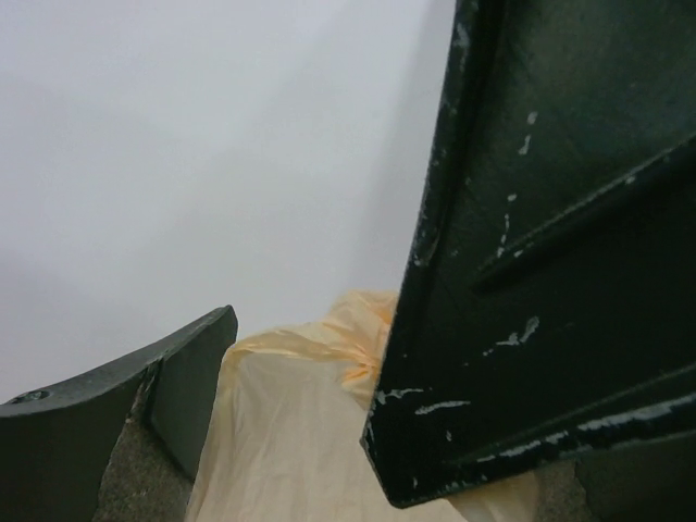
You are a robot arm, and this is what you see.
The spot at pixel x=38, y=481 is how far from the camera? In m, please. 0.061
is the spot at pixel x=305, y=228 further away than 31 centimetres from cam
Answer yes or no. yes
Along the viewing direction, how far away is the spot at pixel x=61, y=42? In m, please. 0.506
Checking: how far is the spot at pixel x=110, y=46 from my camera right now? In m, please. 0.527
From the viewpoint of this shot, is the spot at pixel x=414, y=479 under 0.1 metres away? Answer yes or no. yes
